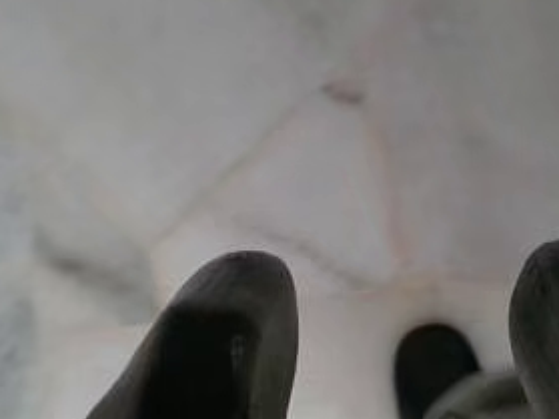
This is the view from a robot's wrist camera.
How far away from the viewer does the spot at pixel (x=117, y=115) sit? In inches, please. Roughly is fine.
About 27 inches.
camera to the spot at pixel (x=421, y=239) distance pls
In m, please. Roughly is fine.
0.65 meters.
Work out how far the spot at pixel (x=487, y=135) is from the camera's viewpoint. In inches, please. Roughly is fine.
Roughly 25 inches from the viewpoint.
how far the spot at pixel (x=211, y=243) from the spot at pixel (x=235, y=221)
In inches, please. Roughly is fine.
Just about 1 inch.
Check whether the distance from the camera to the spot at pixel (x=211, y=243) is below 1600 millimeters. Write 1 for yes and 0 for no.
1
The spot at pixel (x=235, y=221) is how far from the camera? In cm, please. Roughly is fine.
It's roughly 67 centimeters from the lens.
